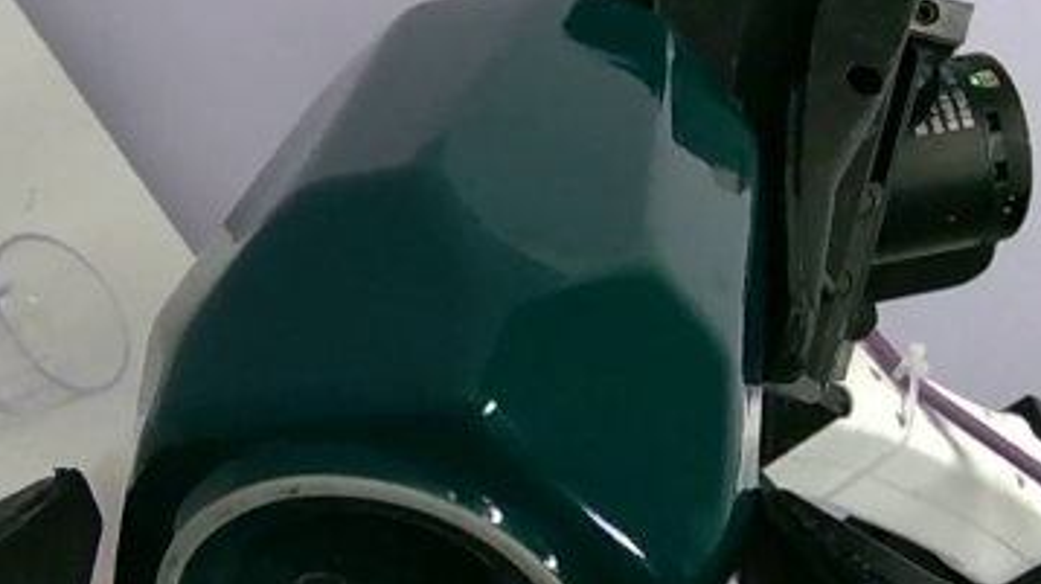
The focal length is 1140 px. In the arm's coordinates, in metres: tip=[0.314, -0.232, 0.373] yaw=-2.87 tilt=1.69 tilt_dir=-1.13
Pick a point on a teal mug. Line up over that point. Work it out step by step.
Teal mug: pixel (463, 451)
Going straight down, the gripper lands at: (413, 505)
Error right in the image ≈ -0.028 m, after correcting for the viewing angle (in raw pixels, the point is right of the landing spot)
Error up in the image ≈ -0.032 m, after correcting for the viewing angle (in raw pixels, the point is above the landing spot)
Image right, in the arm's axes = (cos(yaw), sin(yaw)) = (cos(-2.87), sin(-2.87)) = (-0.963, -0.268)
Image up, in the arm's axes = (-sin(yaw), cos(yaw)) = (0.268, -0.963)
Move = error right × image right + error up × image up = -0.028 × (-0.963, -0.268) + (-0.032) × (0.268, -0.963) = (0.018, 0.038) m
Target = tip + move = (0.314, -0.232) + (0.018, 0.038) = (0.332, -0.194) m
Length of the move = √(0.018² + 0.038²) = 0.042 m
Lined up before the move (within 0.02 m)? 0.042 ≥ 0.02, so no
